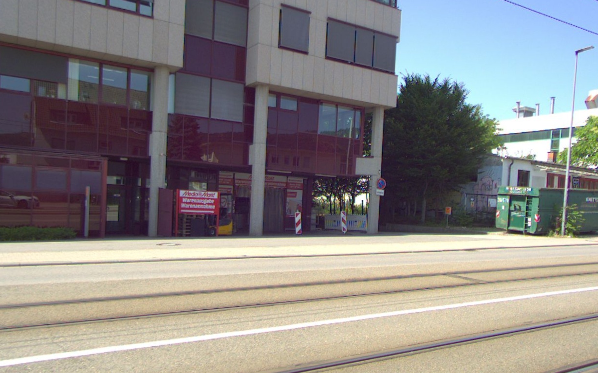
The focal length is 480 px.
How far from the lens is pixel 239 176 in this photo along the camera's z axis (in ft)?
95.7

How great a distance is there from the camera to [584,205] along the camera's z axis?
27.7 metres

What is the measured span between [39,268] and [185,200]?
1218 centimetres

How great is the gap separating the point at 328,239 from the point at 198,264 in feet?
24.4

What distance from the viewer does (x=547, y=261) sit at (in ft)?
38.3

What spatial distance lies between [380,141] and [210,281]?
26.3 meters

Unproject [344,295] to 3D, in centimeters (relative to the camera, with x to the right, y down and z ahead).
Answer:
(61, 145, 655)

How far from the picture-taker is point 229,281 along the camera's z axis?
7.34 meters

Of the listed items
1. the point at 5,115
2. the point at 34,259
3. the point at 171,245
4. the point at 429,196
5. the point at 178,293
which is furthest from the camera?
the point at 429,196

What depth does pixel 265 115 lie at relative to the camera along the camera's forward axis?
24.6m

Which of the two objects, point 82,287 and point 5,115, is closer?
point 82,287

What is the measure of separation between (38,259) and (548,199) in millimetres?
24492

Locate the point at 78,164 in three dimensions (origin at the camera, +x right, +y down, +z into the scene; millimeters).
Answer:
(-8402, -823, 17858)

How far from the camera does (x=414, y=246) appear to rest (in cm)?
1607

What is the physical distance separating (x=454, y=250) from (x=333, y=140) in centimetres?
1290

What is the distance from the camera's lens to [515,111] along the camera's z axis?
6540 centimetres

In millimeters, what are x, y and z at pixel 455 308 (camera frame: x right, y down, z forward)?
(1983, 1492, 6152)

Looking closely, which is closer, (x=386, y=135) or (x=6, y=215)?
(x=6, y=215)

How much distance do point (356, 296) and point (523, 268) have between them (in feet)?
17.4

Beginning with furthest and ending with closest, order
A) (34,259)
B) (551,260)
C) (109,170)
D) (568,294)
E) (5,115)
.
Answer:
(109,170) → (5,115) → (551,260) → (34,259) → (568,294)

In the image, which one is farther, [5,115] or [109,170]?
[109,170]

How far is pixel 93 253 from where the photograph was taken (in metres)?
11.1

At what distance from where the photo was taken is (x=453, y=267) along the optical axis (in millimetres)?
9671
